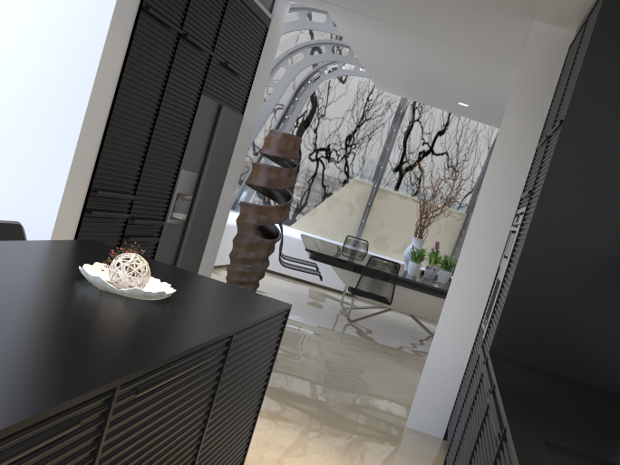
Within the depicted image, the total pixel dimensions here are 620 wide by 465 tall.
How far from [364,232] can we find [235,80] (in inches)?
253

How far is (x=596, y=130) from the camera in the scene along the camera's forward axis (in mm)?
3954

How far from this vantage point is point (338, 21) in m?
7.33

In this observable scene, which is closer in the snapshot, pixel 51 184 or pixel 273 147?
pixel 51 184

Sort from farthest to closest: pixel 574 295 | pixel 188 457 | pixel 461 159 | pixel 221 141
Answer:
pixel 461 159
pixel 221 141
pixel 574 295
pixel 188 457

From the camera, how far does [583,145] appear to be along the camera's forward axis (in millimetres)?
3965

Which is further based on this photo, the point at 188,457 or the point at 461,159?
the point at 461,159

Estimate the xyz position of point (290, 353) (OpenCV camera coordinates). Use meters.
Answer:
(-0.17, 1.03, 6.85)

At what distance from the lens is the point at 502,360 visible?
3.91 metres

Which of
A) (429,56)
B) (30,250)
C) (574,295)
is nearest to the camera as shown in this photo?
(30,250)

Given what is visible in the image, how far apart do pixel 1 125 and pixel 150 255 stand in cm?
160

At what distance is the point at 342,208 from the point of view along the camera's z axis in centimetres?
1240

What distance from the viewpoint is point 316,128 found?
39.6ft

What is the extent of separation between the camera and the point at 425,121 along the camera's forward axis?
11.9 meters

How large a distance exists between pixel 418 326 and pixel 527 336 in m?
7.11

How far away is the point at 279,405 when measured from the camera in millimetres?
5143

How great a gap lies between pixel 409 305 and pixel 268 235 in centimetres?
220

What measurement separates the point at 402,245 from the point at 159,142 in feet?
25.0

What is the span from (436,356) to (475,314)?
395 millimetres

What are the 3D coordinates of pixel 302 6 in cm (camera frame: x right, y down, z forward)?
(-8, -240, 867)

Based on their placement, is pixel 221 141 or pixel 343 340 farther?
pixel 343 340

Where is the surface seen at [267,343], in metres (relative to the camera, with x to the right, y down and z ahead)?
(-0.18, 0.47, 3.43)

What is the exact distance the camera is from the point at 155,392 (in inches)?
82.9
